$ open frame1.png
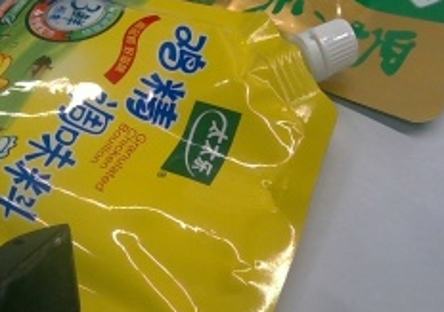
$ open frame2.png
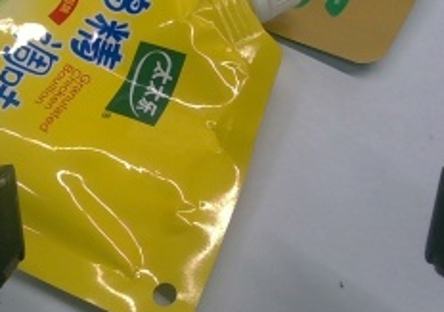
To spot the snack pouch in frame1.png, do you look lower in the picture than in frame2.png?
yes
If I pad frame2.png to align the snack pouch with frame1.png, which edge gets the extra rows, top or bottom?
top
